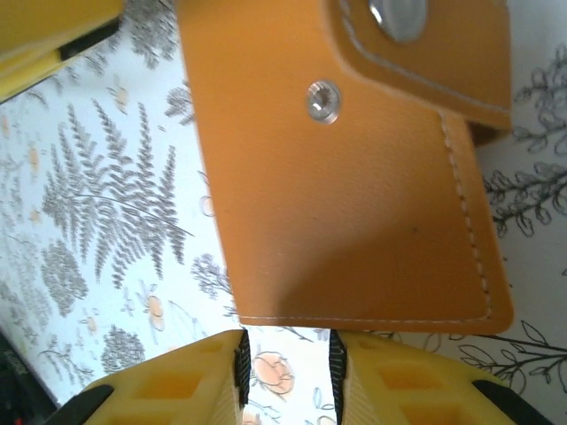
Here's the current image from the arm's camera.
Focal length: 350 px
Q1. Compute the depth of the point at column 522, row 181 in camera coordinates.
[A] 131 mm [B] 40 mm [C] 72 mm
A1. [C]

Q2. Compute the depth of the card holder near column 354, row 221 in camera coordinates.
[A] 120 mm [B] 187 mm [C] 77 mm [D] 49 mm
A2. [C]

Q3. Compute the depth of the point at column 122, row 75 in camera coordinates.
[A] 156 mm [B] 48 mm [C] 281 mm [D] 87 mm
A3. [A]

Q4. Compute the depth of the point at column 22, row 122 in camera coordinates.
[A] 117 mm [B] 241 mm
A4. [B]

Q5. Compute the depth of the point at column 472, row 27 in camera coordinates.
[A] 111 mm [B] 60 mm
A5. [B]

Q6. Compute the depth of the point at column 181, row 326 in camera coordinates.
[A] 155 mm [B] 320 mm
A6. [A]

